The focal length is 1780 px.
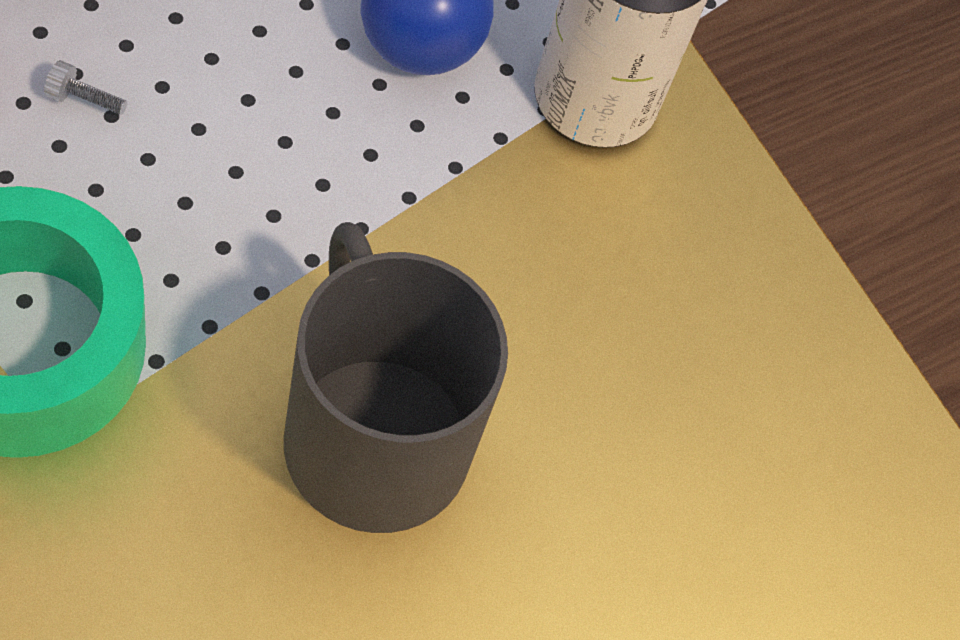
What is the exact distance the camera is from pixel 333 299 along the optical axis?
0.75m

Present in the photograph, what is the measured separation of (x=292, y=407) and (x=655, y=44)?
9.52 inches

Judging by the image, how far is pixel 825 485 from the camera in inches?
33.10

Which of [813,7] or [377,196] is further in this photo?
[813,7]

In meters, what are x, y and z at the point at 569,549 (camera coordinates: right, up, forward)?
(0.041, -0.104, 0.806)

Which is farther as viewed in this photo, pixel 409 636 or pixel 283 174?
pixel 283 174

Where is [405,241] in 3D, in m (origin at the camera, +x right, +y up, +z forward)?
(-0.036, 0.038, 0.866)

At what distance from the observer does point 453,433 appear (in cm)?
70.9

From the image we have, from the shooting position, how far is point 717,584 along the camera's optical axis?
80.9cm

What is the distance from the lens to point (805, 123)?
1.91 meters

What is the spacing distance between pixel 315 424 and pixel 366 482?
1.45 inches

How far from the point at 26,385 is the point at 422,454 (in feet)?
0.57

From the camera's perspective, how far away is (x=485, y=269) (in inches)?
34.09

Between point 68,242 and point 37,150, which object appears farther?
point 37,150

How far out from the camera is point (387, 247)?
86.3cm

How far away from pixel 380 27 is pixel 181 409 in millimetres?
212

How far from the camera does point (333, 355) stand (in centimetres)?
80.7
